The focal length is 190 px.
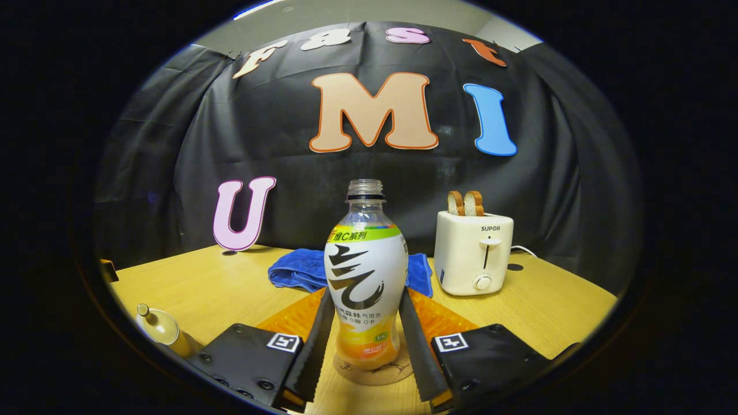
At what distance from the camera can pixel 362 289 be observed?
10.1 centimetres

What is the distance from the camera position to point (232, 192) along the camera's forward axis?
21.63 inches

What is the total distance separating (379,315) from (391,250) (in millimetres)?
52

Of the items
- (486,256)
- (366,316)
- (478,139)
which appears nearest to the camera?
(366,316)

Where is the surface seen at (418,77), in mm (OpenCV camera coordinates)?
(160, -504, 439)

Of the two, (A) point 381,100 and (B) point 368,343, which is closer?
(B) point 368,343

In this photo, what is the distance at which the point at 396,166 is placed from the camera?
1.616 feet

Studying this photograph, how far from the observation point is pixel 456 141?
456mm

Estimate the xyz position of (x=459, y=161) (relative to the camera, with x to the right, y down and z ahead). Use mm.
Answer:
(255, -162, 464)

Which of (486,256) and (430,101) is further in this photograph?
(430,101)

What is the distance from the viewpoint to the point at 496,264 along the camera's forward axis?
253 mm

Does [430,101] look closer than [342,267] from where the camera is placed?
No

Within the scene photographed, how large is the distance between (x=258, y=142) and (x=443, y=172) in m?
0.627

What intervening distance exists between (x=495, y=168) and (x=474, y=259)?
1.163 ft

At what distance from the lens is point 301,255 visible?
434 millimetres

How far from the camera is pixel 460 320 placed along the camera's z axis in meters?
0.081

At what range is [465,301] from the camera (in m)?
0.266

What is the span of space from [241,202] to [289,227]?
9.18 inches

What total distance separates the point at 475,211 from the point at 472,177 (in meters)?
0.183

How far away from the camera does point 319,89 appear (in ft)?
1.594

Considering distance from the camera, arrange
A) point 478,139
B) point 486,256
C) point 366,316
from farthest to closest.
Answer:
point 478,139 > point 486,256 > point 366,316

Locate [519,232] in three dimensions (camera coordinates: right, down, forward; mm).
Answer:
(481, 76, 449)

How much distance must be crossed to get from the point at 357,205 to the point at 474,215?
1.035ft
